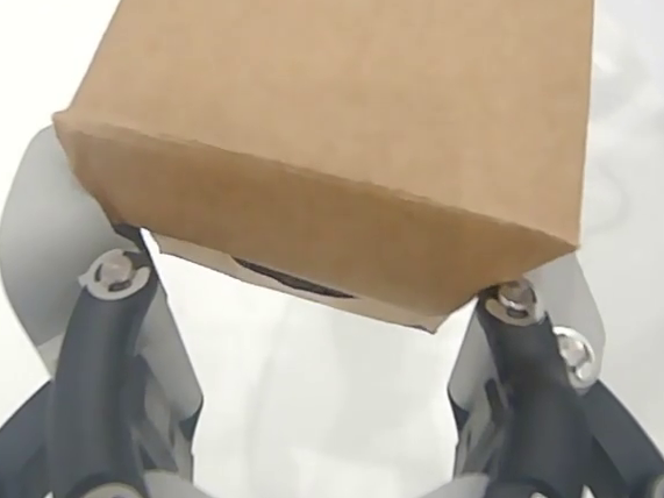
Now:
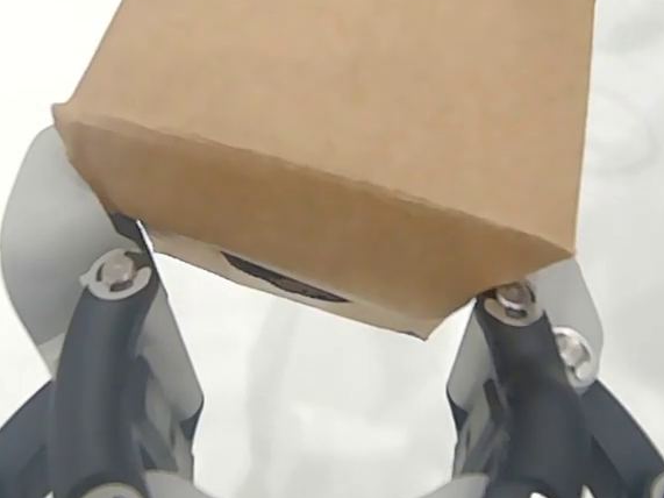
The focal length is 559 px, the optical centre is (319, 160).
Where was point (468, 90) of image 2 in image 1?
moved
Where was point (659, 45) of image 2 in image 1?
[637, 106]
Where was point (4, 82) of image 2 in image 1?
[11, 124]
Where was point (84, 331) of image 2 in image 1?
on the gripper
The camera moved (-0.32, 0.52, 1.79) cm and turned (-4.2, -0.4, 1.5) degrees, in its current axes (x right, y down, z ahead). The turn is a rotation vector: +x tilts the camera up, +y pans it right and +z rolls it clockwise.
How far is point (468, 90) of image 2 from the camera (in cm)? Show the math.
Match in image 1: it moved, so can't triangulate
Estimated depth ≈ 8.4 cm
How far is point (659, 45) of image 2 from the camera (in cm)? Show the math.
Match in image 1: (637, 106)
Lens distortion: too large to triangulate
Estimated depth ≈ 41.8 cm
